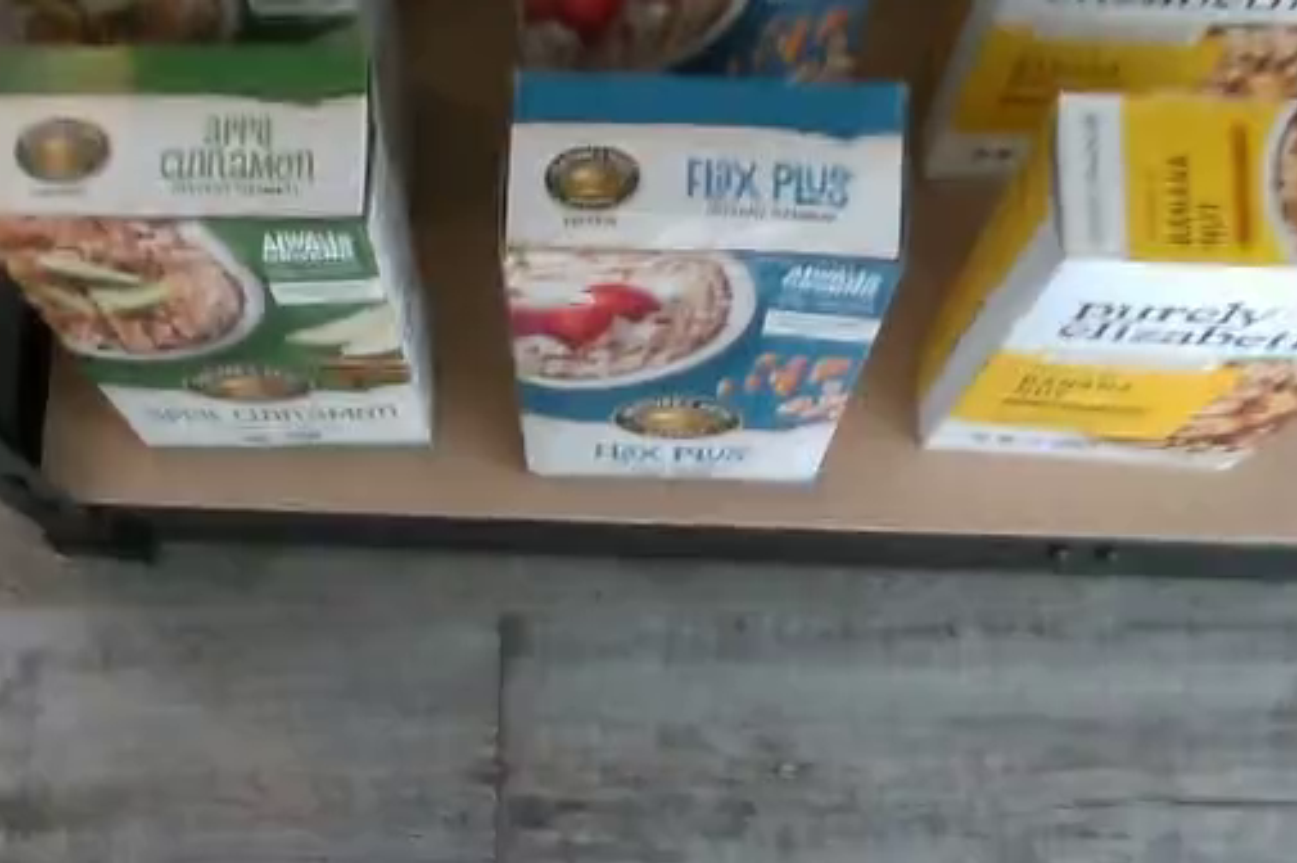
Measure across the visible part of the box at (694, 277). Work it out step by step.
Real span ≈ 12.1 cm
Opposite edges: (506, 271), (894, 284)
Apparent span = sqrt((894 - 506)^2 + (284 - 271)^2) = 388 px
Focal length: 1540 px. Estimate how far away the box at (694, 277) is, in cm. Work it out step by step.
Distance = focal length * real span / apparent span = 1540 * 12.1 / 388 = 48.0 cm
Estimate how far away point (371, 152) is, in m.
0.49
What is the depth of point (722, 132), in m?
0.48
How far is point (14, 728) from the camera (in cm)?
74.7
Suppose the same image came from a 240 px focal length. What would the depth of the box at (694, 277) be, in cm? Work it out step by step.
Distance = focal length * real span / apparent span = 240 * 12.1 / 388 = 7.5 cm
